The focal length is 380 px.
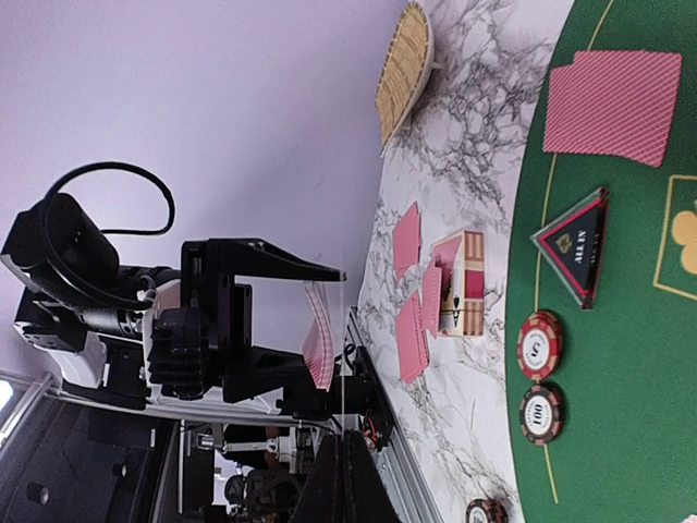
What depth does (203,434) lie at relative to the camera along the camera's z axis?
948mm

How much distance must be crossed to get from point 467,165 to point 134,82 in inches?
22.18

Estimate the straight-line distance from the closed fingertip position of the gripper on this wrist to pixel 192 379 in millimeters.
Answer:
83

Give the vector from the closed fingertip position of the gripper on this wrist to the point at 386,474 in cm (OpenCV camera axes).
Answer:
(6.4, 25.1, 37.2)

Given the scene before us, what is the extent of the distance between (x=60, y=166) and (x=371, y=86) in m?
0.601

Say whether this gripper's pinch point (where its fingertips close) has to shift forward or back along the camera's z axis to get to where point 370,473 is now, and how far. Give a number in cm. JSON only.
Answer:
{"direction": "back", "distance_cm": 2.3}

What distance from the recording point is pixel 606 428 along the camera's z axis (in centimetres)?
15.5

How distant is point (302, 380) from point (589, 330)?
0.594 ft

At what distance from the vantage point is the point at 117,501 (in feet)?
11.519

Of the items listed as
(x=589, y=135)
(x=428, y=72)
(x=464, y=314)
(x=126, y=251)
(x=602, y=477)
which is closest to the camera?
(x=602, y=477)

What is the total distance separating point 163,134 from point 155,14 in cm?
22.4

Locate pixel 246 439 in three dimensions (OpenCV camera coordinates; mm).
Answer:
(-354, 692, 1293)

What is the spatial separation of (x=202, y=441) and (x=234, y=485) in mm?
1975

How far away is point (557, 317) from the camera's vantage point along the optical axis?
21.1cm

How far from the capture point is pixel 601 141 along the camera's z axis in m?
0.179

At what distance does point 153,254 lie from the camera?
647mm

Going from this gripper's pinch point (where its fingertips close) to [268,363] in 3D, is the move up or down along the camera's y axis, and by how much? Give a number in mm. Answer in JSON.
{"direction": "down", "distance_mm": 22}

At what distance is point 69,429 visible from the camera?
3505 mm

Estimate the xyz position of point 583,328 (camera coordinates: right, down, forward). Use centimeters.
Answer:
(14.5, 4.1, 18.8)

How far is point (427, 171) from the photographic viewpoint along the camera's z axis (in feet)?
1.453

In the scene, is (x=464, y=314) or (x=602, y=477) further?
(x=464, y=314)

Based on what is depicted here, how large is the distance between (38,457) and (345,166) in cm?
453.9

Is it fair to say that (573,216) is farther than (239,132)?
No

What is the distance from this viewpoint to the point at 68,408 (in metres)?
3.719

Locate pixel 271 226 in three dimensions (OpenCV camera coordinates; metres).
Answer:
(-0.123, -0.059, 0.673)

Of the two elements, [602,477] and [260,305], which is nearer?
[602,477]

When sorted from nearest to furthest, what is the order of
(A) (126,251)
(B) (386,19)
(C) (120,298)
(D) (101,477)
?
(C) (120,298) < (B) (386,19) < (A) (126,251) < (D) (101,477)
